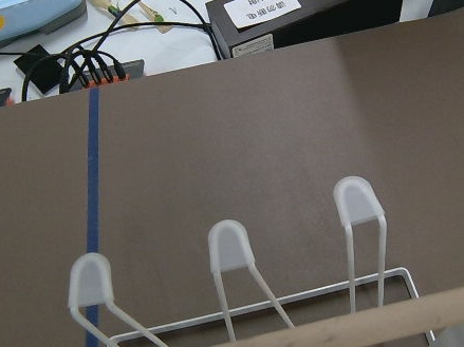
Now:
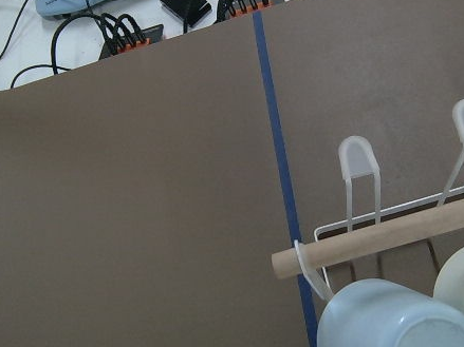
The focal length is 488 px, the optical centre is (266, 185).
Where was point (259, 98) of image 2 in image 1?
[80, 184]
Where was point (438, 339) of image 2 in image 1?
out of view
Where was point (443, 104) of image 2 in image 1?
[270, 207]
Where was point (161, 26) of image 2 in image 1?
[8, 90]
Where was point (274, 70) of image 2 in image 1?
[102, 153]
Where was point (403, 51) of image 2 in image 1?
[239, 144]
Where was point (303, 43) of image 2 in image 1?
[138, 126]
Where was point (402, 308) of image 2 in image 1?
out of view
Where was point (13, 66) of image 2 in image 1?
out of view
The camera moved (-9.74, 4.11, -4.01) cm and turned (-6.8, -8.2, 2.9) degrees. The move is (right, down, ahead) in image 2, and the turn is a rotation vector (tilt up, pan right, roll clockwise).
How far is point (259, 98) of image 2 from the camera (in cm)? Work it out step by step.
In image 1: (80, 184)
Lens distortion: small
Without the rotation = (80, 184) rotated by (6.8, 8.2, -2.9) degrees = (154, 134)
Disparity in x = 154 − 259 = -105 px
Pixels from centre = 154 − 266 = -112 px
Depth = (focal length × move right − pixels from centre × move ahead) / disparity = (488 × (-9.74) − (-112) × (-4.01)) / (-105) = (-4753.12 − 449.12) / (-105) = -5202.24 / (-105) = 49.5 cm
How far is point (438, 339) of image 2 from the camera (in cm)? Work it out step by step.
In image 1: out of view, so can't triangulate
Depth by eye ≈ 23.1 cm
